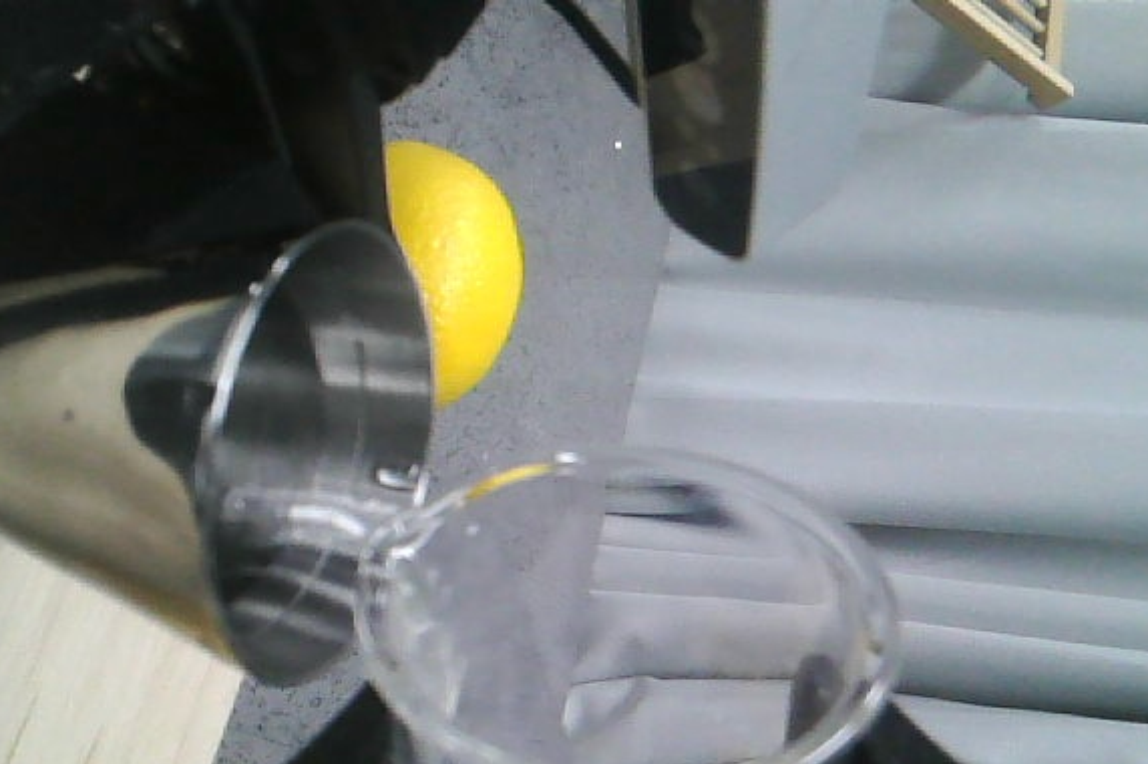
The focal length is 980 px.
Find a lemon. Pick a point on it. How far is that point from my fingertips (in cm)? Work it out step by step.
Where the fingertips would meet: pixel (634, 728), depth ≈ 11.7 cm
Lemon: pixel (453, 220), depth ≈ 28.7 cm
Ahead = object depth - fingertip depth = 28.7 - 11.7 = 17.0 cm
Right of the fingertips ≈ -5.2 cm
Down from the fingertips ≈ -10.2 cm
Straight-line distance = √(ahead² + right² + down²) = √(17.0² + (-5.2)² + (-10.2)²) = 20.5 cm
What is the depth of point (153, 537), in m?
0.098
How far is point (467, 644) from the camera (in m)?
0.117
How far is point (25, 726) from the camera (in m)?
0.228
